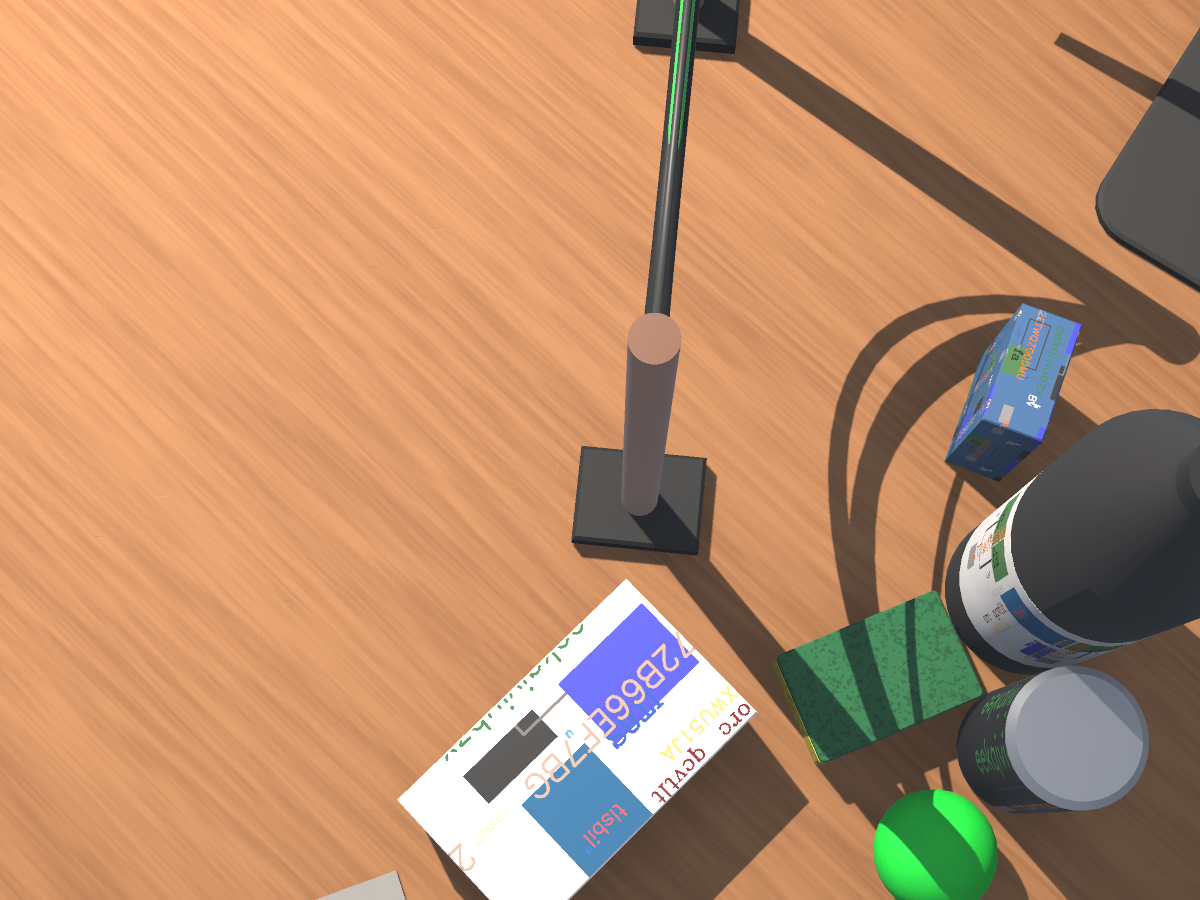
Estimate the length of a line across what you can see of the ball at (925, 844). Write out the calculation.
Real size ~ 5.9 cm
Edges: (874, 844), (996, 844)
Size in the image = 996 - 874 = 122 px
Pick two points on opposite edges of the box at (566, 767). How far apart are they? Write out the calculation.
Real size ~ 15.6 cm
Edges: (462, 870), (691, 645)
Size in the image = sqrt((691 - 462)**2 + (870 - 645)**2) = 321 px
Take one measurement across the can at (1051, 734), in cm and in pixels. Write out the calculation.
Real size ~ 6.4 cm
Edges: (1048, 670), (1056, 811)
Size in the image = sqrt((1056 - 1048)**2 + (811 - 670)**2) = 141 px
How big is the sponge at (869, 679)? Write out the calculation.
Real size ~ 9.5 cm
Edges: (793, 712), (960, 641)
Size in the image = sqrt((960 - 793)**2 + (712 - 641)**2) = 181 px
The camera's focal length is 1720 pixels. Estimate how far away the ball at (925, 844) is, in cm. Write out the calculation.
Depth = focal length * real size / size in the image = 1720 * 5.9 / 122 = 83.2 cm
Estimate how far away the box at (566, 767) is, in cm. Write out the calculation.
Depth = focal length * real size / size in the image = 1720 * 15.6 / 321 = 83.6 cm
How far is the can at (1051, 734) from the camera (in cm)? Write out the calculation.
Depth = focal length * real size / size in the image = 1720 * 6.4 / 141 = 78.1 cm
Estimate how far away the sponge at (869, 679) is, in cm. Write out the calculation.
Depth = focal length * real size / size in the image = 1720 * 9.5 / 181 = 90.3 cm
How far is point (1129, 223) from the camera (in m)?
0.960
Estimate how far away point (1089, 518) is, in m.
0.681
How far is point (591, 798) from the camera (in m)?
0.841
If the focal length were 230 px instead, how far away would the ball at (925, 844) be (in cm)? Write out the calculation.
Depth = focal length * real size / size in the image = 230 * 5.9 / 122 = 11.1 cm
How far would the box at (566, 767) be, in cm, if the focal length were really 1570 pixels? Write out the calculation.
Depth = focal length * real size / size in the image = 1570 * 15.6 / 321 = 76.3 cm
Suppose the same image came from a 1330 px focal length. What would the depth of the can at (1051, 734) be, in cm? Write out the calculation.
Depth = focal length * real size / size in the image = 1330 * 6.4 / 141 = 60.4 cm
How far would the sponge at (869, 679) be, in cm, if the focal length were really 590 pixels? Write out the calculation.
Depth = focal length * real size / size in the image = 590 * 9.5 / 181 = 31.0 cm
